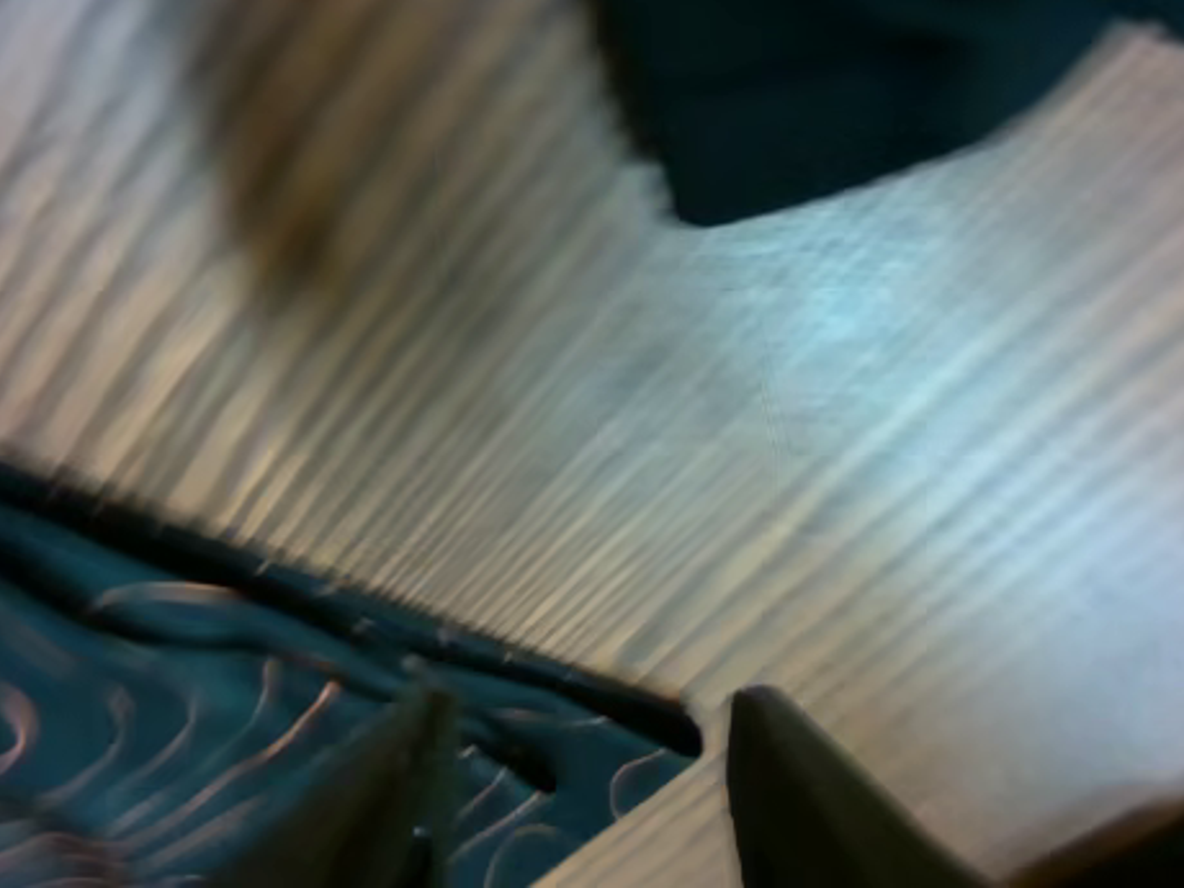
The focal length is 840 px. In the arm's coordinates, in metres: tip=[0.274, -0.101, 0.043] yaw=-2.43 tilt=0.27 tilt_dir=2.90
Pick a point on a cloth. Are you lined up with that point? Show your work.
Cloth: pixel (279, 724)
Spot straight below the gripper: (541, 450)
Error right in the image ≈ -0.054 m
Error up in the image ≈ -0.058 m
Image right, in the arm's axes = (cos(yaw), sin(yaw)) = (cos(-2.43), sin(-2.43)) = (-0.757, -0.653)
Image up, in the arm's axes = (-sin(yaw), cos(yaw)) = (0.653, -0.757)
Move = error right * image right + error up * image up = -0.054 * (-0.757, -0.653) + (-0.058) * (0.653, -0.757) = (0.003, 0.079) m
Goal = tip + move = (0.274, -0.101) + (0.003, 0.079) = (0.277, -0.022) m
Length of the move = sqrt(0.003^2 + 0.079^2) = 0.079 m
Lined up (within 0.02 m)? 0.079 >= 0.02, so no
